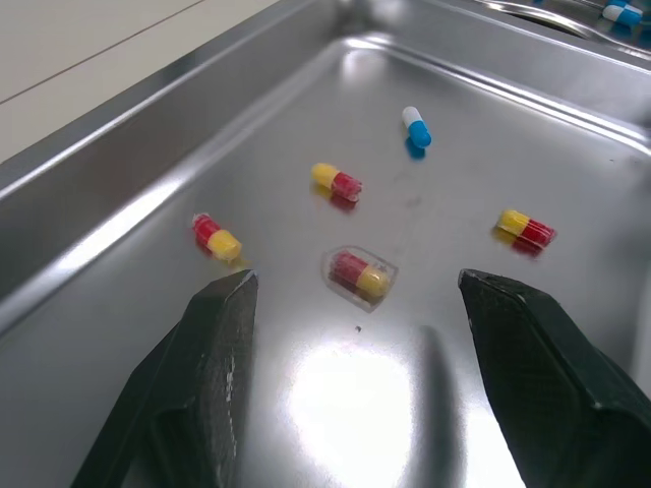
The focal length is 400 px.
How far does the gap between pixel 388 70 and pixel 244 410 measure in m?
0.174

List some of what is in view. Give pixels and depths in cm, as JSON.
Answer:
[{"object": "single blue-white capsule", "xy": [415, 126], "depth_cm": 16.6}, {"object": "red-yellow capsule", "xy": [359, 273], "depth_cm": 12.4}]

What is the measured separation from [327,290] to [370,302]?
14mm

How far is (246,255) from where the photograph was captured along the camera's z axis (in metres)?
0.131

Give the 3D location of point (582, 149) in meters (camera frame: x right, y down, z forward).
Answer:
(0.111, -0.041, 0.175)

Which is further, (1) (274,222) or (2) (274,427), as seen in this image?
(1) (274,222)

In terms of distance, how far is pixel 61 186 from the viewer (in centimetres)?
12.2

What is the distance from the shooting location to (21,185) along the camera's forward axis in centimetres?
11.5

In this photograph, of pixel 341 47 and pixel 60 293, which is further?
pixel 341 47

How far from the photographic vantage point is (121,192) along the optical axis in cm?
13.6

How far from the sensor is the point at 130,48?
0.206 meters

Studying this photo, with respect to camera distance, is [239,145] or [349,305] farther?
[239,145]

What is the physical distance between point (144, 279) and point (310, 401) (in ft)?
0.206

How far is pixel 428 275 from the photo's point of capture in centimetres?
13.1

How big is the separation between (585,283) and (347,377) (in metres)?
0.086

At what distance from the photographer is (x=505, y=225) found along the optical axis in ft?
0.463

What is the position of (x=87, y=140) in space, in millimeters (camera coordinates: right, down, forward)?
(-77, -33, 127)

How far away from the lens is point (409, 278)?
0.129m
